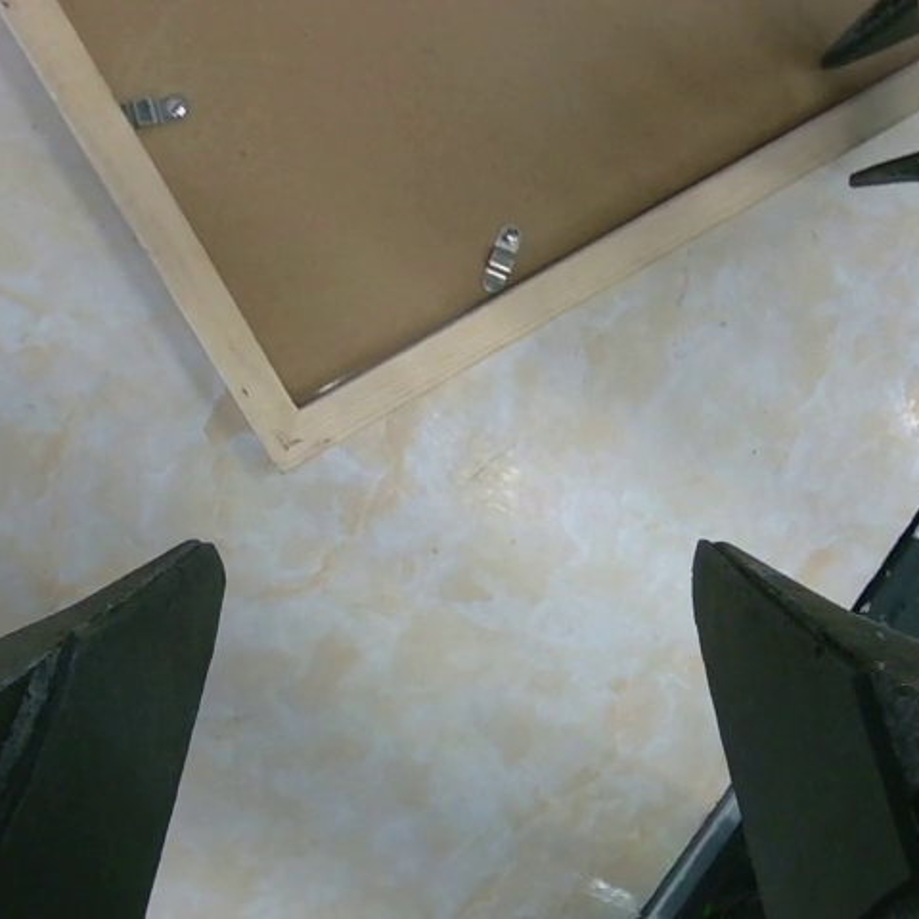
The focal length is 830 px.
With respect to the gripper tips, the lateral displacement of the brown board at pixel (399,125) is 18 mm to the left.
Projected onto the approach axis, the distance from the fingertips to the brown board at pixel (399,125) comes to 168 mm.
